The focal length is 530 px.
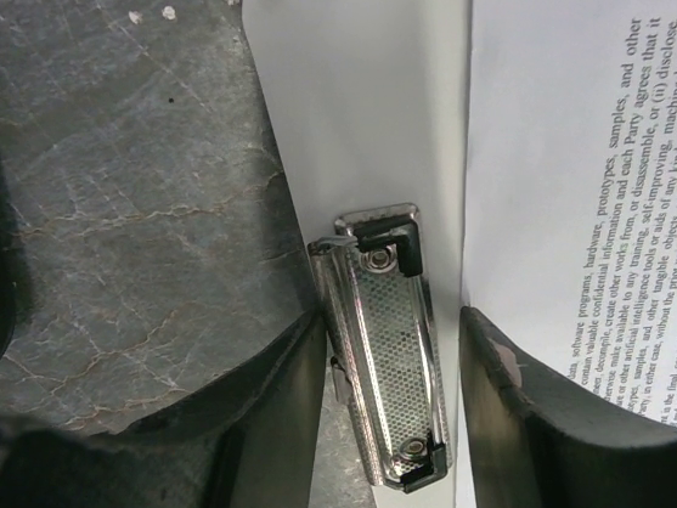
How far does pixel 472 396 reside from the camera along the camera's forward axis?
111 mm

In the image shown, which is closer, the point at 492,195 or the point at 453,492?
the point at 492,195

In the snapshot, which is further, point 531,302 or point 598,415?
point 531,302

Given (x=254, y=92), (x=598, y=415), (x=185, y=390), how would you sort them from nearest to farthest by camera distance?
(x=598, y=415) → (x=254, y=92) → (x=185, y=390)

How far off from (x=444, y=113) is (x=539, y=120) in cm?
2.3

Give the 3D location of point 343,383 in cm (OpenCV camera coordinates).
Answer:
(0.2, 3.7, 15.3)

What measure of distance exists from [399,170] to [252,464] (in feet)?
0.263

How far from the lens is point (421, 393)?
153 mm

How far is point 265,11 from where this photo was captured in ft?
0.374

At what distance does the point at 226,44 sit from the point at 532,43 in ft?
0.222

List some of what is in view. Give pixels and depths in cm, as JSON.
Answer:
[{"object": "files", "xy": [664, 180], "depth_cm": 12.7}, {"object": "metal clip", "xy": [383, 344], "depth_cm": 14.4}]

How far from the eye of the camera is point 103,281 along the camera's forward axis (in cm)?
14.8

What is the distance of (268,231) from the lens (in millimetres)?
139

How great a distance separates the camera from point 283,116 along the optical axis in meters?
0.125

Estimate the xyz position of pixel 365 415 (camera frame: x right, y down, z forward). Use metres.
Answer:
(0.008, 0.048, 0.155)

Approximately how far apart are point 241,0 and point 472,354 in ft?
0.296

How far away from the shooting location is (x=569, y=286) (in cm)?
14.2

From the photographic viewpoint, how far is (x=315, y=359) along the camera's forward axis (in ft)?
0.407
